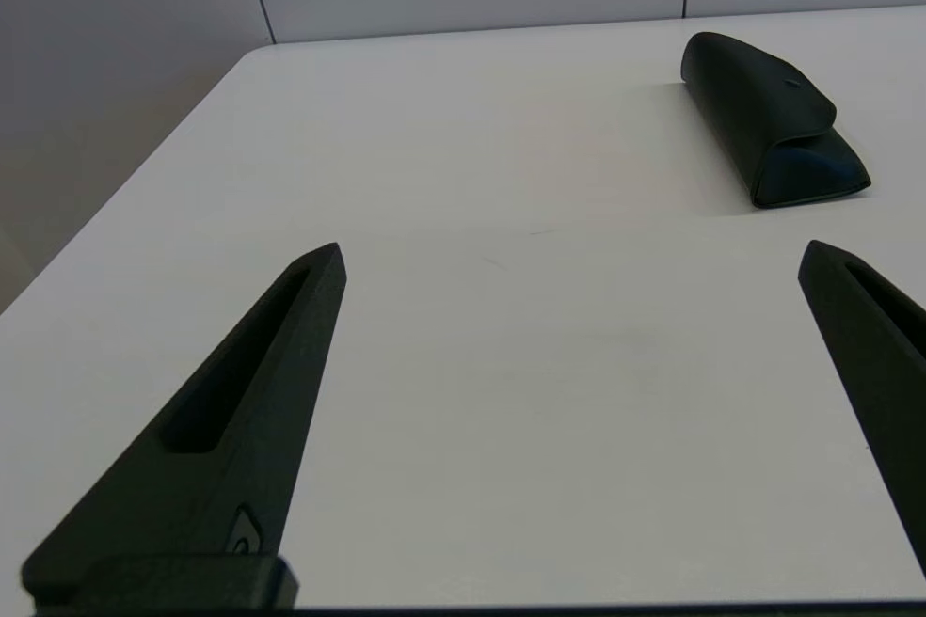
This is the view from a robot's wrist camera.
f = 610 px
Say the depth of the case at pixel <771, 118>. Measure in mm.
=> roughly 332 millimeters
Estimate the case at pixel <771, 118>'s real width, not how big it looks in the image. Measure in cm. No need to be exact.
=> roughly 7 centimeters
